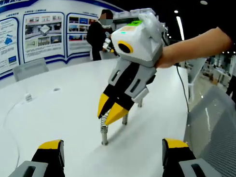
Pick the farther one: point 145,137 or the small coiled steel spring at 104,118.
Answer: Seen from the camera, of point 145,137 and the small coiled steel spring at 104,118 the further one is point 145,137.
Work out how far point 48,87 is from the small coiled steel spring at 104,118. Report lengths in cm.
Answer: The 3D distance between point 48,87 and the small coiled steel spring at 104,118 comes to 52 cm.
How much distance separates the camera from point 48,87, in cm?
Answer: Looking through the camera, point 48,87 is about 52 cm away.
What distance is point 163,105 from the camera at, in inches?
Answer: The estimated depth of point 163,105 from the camera is 16 in.
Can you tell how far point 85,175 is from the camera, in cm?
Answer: From where the picture was taken, point 85,175 is about 14 cm away.
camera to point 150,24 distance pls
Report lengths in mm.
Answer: The distance from the camera to point 150,24 is 116 mm.
